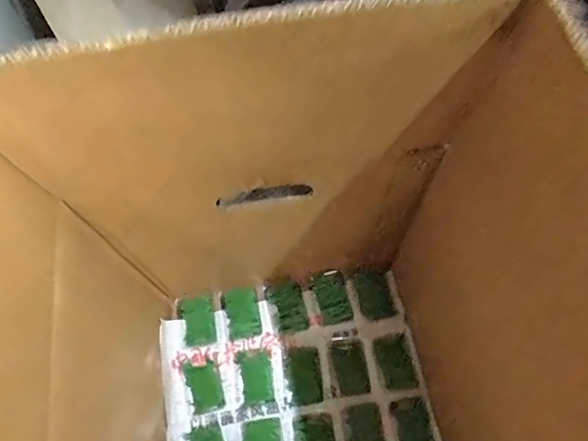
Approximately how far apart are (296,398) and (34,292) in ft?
1.15

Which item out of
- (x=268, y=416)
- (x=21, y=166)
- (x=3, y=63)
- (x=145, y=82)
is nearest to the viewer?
(x=3, y=63)

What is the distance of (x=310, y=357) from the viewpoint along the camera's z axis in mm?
591

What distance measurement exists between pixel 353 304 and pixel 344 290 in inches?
0.80

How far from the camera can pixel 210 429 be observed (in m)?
0.56

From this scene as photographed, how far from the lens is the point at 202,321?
605 millimetres

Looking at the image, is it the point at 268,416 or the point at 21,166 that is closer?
the point at 21,166

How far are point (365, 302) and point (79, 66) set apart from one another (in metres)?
0.46

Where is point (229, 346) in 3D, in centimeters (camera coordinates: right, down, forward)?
(-8.1, 15.8, 59.9)

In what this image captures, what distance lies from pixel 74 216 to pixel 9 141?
113mm

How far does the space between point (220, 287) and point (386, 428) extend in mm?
268

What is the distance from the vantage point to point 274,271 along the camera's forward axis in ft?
2.06

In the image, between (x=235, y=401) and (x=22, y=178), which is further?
(x=235, y=401)

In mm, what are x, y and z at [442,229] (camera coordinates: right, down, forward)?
(167, 10, 541)

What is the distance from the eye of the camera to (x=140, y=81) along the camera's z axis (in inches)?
9.84

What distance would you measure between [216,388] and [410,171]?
1.154 feet

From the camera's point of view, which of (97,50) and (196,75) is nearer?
(97,50)

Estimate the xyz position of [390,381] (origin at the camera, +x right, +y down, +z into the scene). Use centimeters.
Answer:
(11.6, 19.5, 57.9)

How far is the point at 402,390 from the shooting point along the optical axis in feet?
1.88

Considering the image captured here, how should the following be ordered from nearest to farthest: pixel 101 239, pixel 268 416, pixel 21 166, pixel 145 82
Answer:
pixel 145 82 < pixel 21 166 < pixel 101 239 < pixel 268 416

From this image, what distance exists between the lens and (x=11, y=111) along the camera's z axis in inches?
10.11

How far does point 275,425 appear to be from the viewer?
564 millimetres

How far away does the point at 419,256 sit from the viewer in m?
0.59
